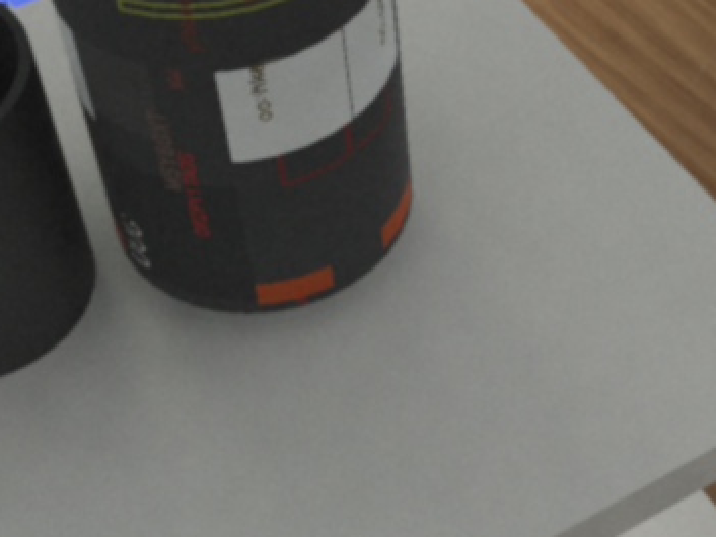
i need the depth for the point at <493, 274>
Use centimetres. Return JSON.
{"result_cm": 49.2}
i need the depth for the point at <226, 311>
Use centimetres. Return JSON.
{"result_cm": 48.3}
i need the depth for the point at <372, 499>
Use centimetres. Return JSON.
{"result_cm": 44.8}
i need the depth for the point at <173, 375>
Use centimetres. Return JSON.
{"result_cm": 47.9}
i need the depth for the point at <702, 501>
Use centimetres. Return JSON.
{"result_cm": 60.0}
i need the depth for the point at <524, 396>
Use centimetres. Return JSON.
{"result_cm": 46.5}
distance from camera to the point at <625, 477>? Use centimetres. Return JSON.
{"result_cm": 44.6}
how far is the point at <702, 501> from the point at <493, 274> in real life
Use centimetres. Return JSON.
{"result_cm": 15.5}
